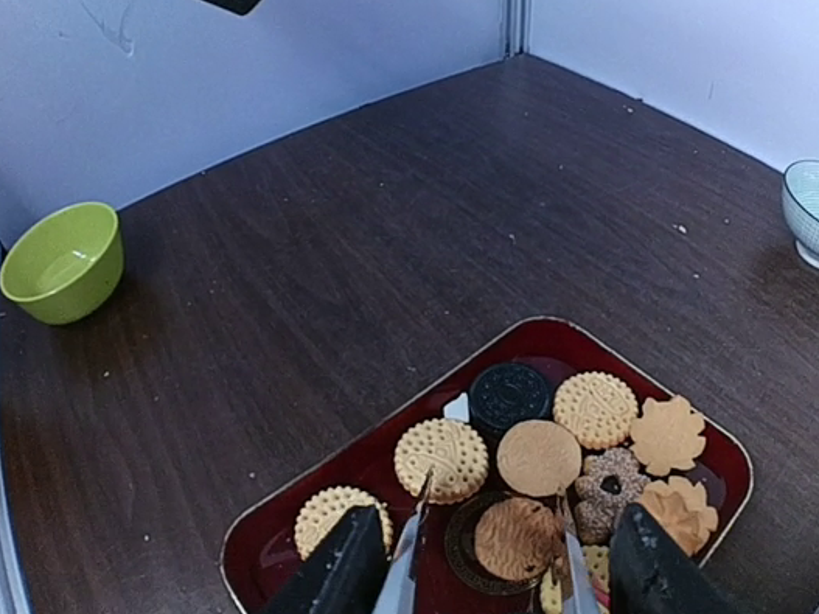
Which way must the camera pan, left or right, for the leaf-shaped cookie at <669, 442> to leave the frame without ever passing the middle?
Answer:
Left
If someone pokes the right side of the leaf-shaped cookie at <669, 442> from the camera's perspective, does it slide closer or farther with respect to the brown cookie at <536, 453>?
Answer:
Closer
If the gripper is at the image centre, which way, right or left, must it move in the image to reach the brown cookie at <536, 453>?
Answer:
Right
